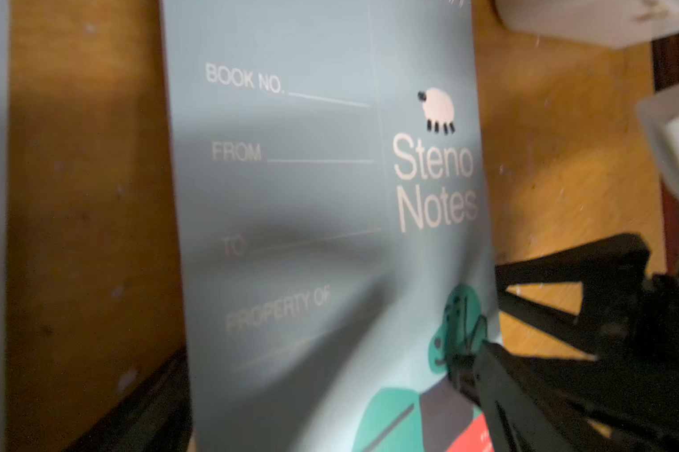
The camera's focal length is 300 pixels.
How far in the gripper's pointing direction does the notebook located at column 331, row 188 lie beyond the fingertips in millimeters? No need to be exact. Leave out the unit.
32
need the TCP aimed at the notebook located at column 331, row 188, camera frame up or down?
up
